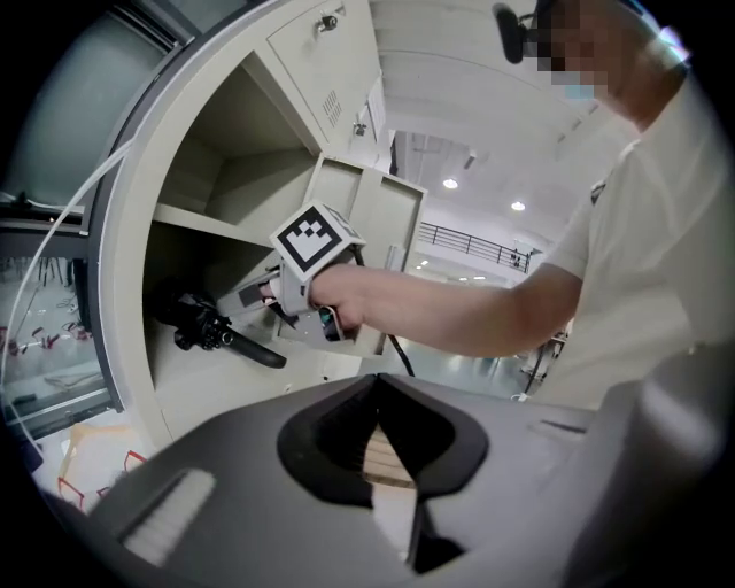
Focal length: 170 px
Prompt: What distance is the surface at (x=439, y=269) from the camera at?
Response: 614.2 cm

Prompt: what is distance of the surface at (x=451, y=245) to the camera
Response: 599.0 cm

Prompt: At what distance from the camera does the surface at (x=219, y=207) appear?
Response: 38.9 cm

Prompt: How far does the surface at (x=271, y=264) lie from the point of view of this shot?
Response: 35.7 cm

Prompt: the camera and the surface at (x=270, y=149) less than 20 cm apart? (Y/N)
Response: N

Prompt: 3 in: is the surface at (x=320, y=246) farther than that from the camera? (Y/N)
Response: Y

